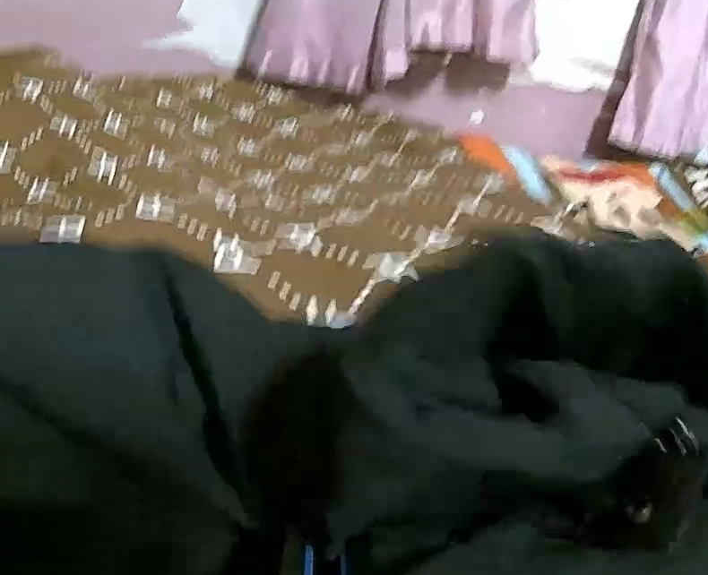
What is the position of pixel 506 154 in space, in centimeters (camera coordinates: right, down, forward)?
(22.9, -20.7, 79.6)

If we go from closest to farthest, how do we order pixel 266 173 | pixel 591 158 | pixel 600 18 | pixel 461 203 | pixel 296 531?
pixel 296 531 → pixel 461 203 → pixel 266 173 → pixel 600 18 → pixel 591 158

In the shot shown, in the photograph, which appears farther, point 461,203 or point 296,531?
point 461,203

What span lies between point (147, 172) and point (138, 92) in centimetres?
24.0

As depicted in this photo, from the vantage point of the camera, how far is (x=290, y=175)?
56.8 centimetres

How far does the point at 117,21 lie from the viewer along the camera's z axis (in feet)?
2.460

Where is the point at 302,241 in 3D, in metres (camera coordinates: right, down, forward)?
(-0.035, -0.033, 0.382)

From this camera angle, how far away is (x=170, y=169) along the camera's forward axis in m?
0.503

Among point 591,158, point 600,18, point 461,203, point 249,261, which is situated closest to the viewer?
point 249,261

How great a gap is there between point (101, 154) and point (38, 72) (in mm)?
171

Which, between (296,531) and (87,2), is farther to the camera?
(87,2)

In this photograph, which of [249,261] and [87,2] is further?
[87,2]

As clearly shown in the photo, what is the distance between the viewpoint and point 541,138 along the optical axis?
1084 mm

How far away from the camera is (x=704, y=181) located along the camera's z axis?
99.2 cm

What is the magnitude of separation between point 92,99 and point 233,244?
13.44 inches

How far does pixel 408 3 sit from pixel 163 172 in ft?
1.654

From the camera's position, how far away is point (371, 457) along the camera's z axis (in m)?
0.114

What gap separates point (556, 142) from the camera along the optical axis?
1.099m

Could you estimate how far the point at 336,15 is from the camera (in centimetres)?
79.0

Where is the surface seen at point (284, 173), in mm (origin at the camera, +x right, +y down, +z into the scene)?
(-72, -124, 577)

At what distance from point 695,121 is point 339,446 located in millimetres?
1286

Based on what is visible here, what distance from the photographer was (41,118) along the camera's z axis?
0.460 m

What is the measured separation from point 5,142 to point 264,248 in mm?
303
